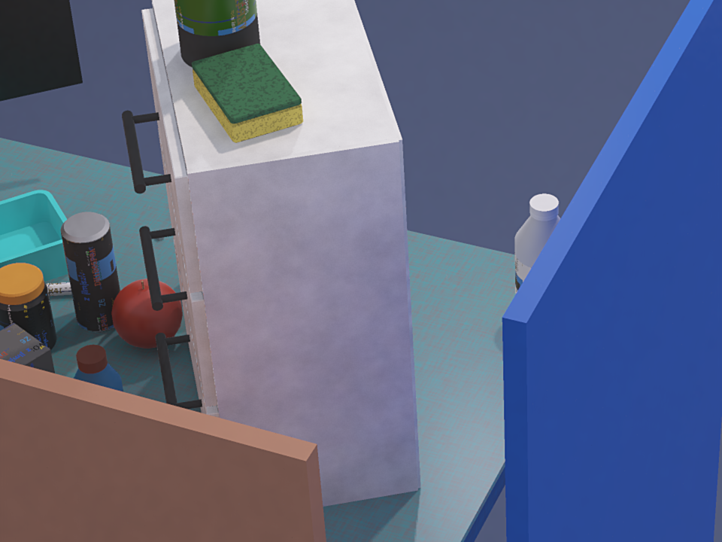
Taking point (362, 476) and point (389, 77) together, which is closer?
point (362, 476)

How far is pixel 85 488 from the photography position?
1.790 m

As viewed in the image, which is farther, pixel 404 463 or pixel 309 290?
pixel 404 463

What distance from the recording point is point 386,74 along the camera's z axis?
4252mm

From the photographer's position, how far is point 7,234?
2.552m

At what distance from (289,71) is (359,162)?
0.143m

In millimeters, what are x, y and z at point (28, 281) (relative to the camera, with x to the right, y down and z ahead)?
(-358, 12, 2332)

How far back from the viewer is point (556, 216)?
2281mm

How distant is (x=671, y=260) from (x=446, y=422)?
0.321 m

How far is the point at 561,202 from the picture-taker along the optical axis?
12.793 feet

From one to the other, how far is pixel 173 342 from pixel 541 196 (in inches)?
16.41

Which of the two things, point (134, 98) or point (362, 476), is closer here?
point (362, 476)

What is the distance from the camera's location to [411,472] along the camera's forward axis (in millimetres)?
2170

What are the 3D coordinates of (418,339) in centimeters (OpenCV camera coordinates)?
(6.3, 7.5, 236.8)

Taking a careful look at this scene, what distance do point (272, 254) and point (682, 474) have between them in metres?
0.634

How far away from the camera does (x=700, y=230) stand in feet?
7.153

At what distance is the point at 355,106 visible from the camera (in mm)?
1964
